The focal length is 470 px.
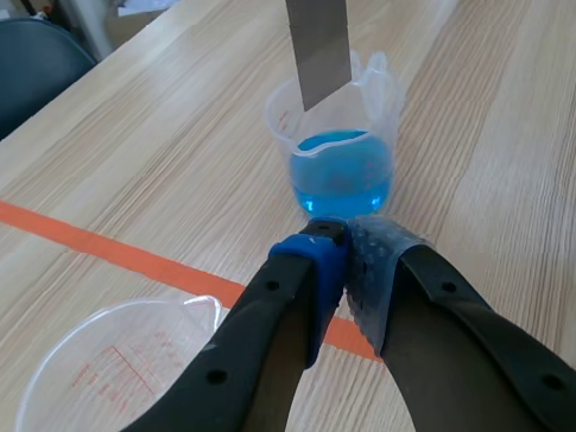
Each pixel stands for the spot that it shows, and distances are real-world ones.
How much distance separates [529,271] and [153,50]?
0.521m

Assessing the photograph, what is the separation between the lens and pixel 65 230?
40.1 centimetres

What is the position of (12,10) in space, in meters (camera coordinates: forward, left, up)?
(1.958, 1.115, 0.834)

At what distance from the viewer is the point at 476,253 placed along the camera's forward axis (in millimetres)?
314

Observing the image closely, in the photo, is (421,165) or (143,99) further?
(143,99)

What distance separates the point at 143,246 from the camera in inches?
14.68

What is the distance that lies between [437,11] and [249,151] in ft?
1.031

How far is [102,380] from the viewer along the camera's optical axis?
0.228 metres

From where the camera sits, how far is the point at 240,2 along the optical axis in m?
0.678

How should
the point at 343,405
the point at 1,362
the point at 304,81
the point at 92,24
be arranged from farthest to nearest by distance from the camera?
the point at 92,24 → the point at 1,362 → the point at 304,81 → the point at 343,405

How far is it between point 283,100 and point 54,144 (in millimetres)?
303

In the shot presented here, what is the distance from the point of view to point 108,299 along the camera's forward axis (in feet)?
1.116

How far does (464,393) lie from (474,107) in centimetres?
40.8

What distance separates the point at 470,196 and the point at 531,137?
0.089 meters

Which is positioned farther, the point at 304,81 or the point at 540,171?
the point at 540,171

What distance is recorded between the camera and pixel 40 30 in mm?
589

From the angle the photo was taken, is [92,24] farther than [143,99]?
Yes

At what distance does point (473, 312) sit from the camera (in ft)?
0.232

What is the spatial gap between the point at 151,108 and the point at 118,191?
132 mm

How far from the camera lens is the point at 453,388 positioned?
0.233 ft

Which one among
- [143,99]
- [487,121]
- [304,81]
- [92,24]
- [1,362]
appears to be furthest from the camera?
[92,24]

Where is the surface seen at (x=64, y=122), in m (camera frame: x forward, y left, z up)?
(0.528, 0.247, 0.103)

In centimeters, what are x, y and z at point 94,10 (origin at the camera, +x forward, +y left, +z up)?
(225.5, 90.5, 96.4)
